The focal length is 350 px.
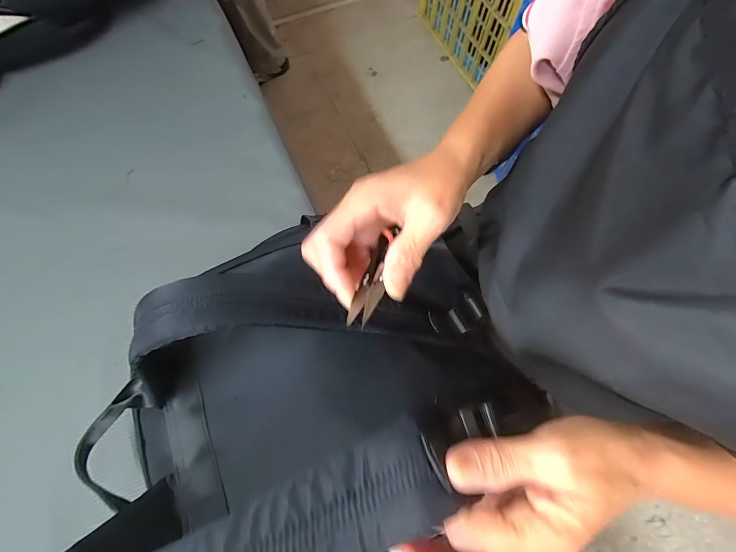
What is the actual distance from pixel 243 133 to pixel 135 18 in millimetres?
235

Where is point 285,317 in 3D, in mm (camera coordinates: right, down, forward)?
(-59, 30, 245)

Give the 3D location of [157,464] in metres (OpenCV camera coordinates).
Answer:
(-0.169, 0.151, 0.278)

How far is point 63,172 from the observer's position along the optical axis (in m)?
0.423

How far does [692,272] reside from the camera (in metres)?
0.120

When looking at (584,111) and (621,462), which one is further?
(584,111)

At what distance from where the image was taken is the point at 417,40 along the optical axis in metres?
1.652

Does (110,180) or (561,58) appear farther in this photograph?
(110,180)

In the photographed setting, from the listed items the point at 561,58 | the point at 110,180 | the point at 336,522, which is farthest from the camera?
the point at 110,180

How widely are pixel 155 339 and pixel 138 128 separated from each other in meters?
0.345

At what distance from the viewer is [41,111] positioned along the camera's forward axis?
44.4cm

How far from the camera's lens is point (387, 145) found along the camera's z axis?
1.431 meters

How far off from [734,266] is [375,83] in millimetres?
1699

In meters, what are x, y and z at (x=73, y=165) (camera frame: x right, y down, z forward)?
(-0.355, -0.133, 0.423)

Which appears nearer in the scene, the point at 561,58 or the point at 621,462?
the point at 621,462

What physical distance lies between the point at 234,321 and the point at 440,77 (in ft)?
5.443

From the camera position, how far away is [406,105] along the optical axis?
1518 millimetres

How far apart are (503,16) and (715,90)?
1436 millimetres

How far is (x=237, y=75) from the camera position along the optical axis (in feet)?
1.607

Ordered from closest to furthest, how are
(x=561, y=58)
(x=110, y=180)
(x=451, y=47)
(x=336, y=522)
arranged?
(x=336, y=522) → (x=561, y=58) → (x=110, y=180) → (x=451, y=47)

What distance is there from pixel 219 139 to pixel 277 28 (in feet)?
5.544

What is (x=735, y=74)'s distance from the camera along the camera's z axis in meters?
0.105

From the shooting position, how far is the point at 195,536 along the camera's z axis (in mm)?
150
